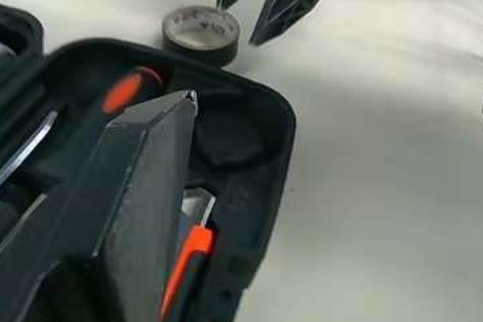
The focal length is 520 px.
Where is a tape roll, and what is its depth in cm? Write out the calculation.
Location: (202, 34)
Endpoints: (163, 19), (238, 44)
Size in the image = √((238 - 163)² + (44 - 19)²) = 79 px
Real size ≈ 4.8 cm
Distance = focal length · real size / size in the image = 520 · 4.8 / 79 = 31.6 cm
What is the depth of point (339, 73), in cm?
33.8
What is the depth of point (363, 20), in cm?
38.9
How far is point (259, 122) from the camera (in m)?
0.268
